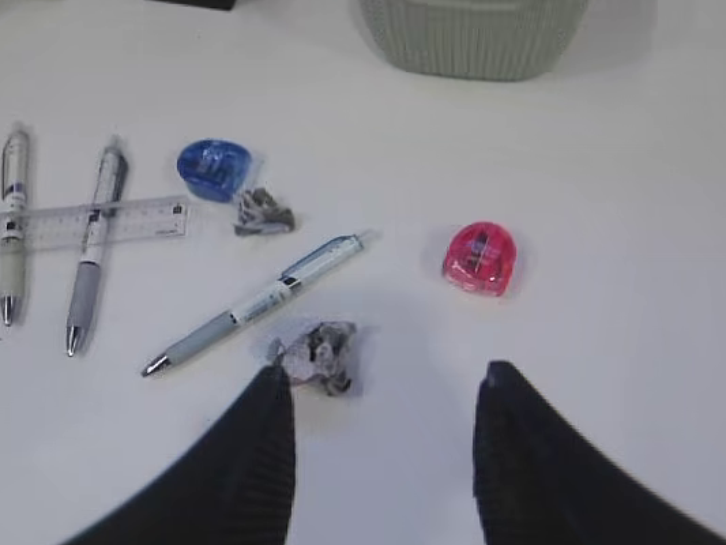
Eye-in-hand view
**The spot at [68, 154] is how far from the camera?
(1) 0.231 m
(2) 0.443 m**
2

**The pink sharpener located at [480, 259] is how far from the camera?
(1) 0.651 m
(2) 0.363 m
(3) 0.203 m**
2

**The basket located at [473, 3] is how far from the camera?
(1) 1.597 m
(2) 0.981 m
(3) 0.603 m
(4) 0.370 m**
4

